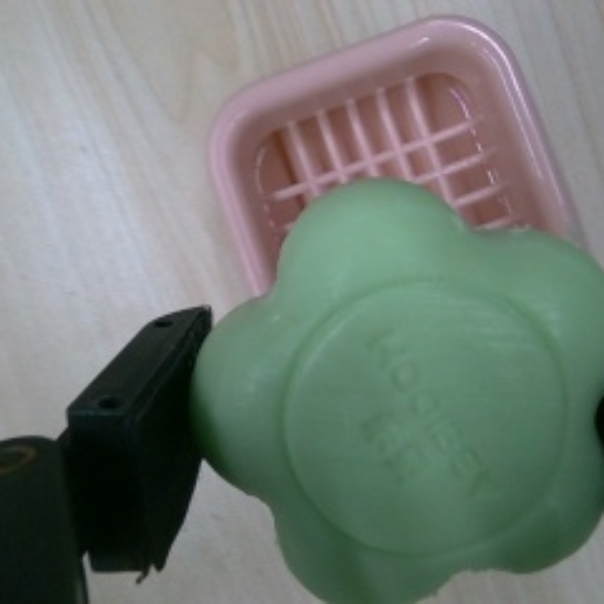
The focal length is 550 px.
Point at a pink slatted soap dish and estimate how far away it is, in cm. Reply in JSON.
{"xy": [393, 139], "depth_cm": 16.1}
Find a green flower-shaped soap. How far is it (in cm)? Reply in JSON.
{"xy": [413, 398], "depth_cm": 7.0}
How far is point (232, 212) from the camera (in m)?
0.14
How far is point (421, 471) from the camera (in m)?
0.07
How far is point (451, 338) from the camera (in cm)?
6.9
